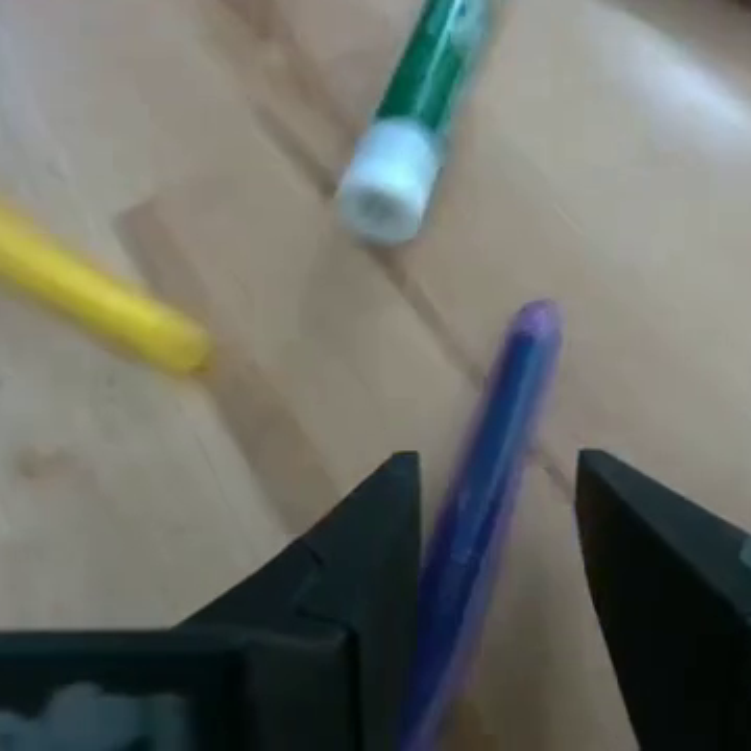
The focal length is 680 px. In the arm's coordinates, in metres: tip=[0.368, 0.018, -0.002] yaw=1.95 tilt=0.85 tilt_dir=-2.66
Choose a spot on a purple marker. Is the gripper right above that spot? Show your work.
Purple marker: at (493, 451)
Going straight down, the gripper lands at: (514, 498)
Gap right in the image ≈ -0.003 m
Gap up in the image ≈ 0.008 m
Image right, in the arm's axes = (cos(yaw), sin(yaw)) = (cos(1.95), sin(1.95)) = (-0.370, 0.929)
Image up, in the arm's axes = (-sin(yaw), cos(yaw)) = (-0.929, -0.370)
Move = gap right × image right + gap up × image up = -0.003 × (-0.370, 0.929) + 0.008 × (-0.929, -0.370) = (-0.006, -0.006) m
Goal = tip + move = (0.368, 0.018) + (-0.006, -0.006) = (0.362, 0.012) m
Length of the move = √((-0.006)² + (-0.006)²) = 0.008 m
Lined up (within 0.02 m)? 0.008 < 0.02, so yes
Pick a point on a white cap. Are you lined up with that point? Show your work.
White cap: at (389, 180)
Going straight down, the gripper lands at: (514, 498)
Gap right in the image ≈ -0.022 m
Gap up in the image ≈ 0.059 m
Image right, in the arm's axes = (cos(yaw), sin(yaw)) = (cos(1.95), sin(1.95)) = (-0.370, 0.929)
Image up, in the arm's axes = (-sin(yaw), cos(yaw)) = (-0.929, -0.370)
Move = gap right × image right + gap up × image up = -0.022 × (-0.370, 0.929) + 0.059 × (-0.929, -0.370) = (-0.047, -0.042) m
Goal = tip + move = (0.368, 0.018) + (-0.047, -0.042) = (0.321, -0.024) m
Length of the move = √((-0.047)² + (-0.042)²) = 0.063 m
Lined up (within 0.02 m)? 0.063 ≥ 0.02, so no
